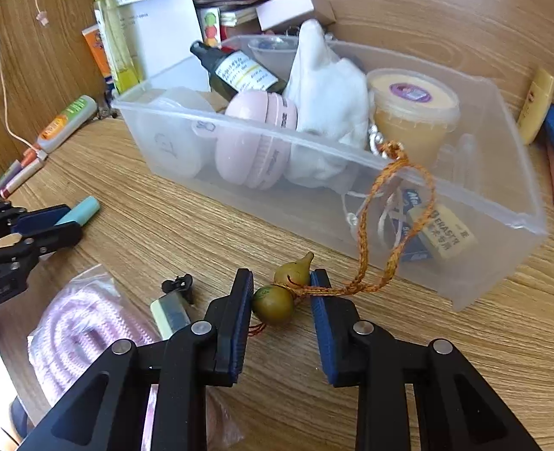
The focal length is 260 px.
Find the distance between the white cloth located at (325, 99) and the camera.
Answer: Somewhere near 0.121 meters.
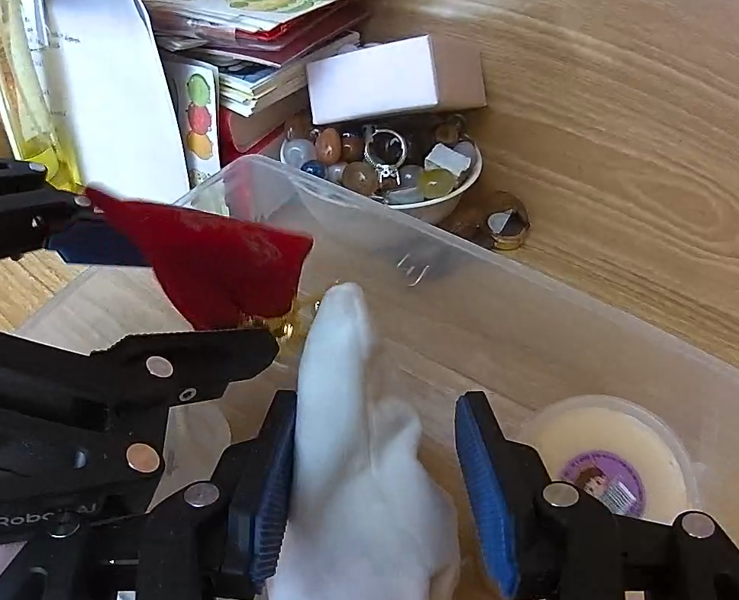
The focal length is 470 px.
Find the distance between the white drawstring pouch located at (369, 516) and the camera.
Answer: Somewhere near 0.097 meters.
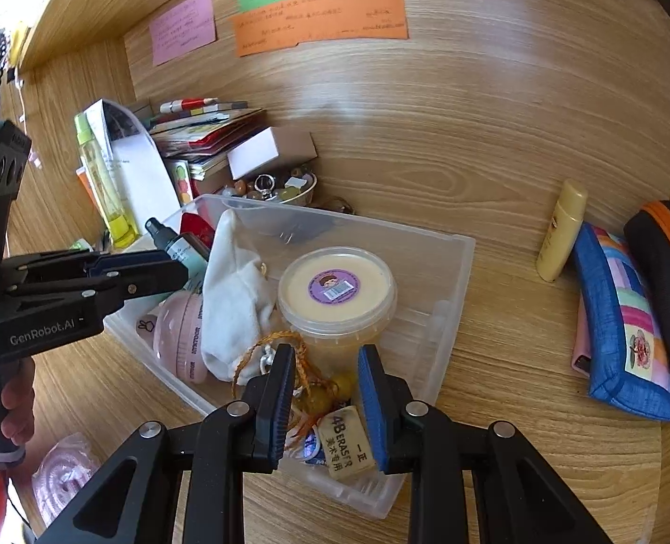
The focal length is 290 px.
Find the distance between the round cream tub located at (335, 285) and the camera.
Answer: Somewhere near 0.166 meters.
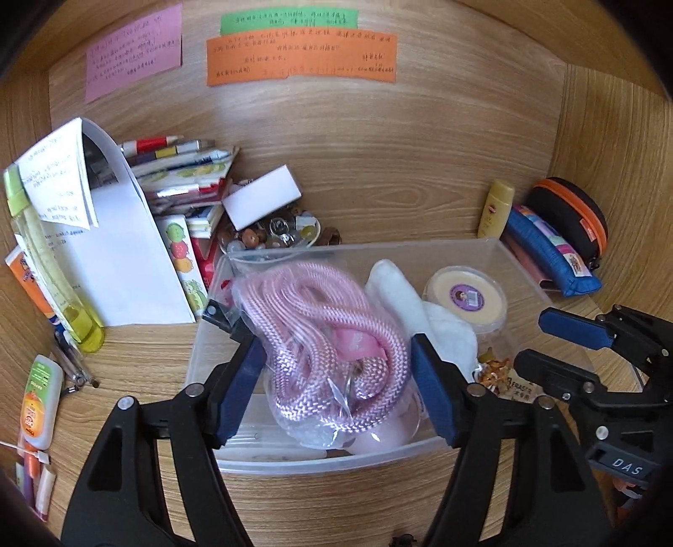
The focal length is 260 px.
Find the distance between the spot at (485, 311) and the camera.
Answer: Somewhere near 0.165 meters.
